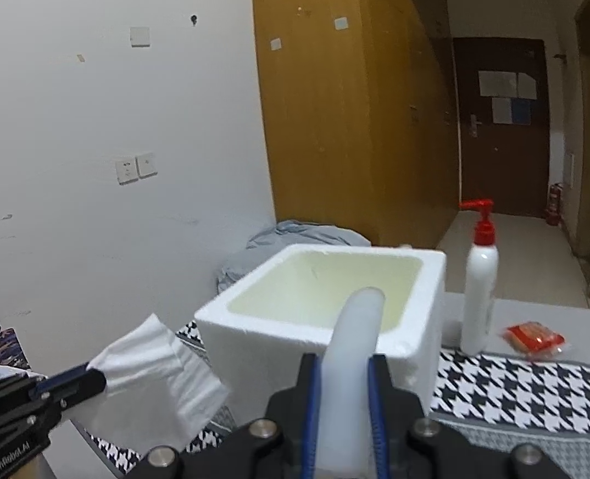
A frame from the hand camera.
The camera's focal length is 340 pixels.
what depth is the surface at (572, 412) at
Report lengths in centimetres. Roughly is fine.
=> Roughly 24 cm.
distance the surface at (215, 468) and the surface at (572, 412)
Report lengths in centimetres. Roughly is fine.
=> I'd say 39 cm.
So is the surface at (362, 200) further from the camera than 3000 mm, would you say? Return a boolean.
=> false
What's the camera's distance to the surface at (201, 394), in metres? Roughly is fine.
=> Maybe 0.24 m.
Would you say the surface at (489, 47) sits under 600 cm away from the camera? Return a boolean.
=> true
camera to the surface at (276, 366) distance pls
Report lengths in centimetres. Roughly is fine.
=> 23 cm.
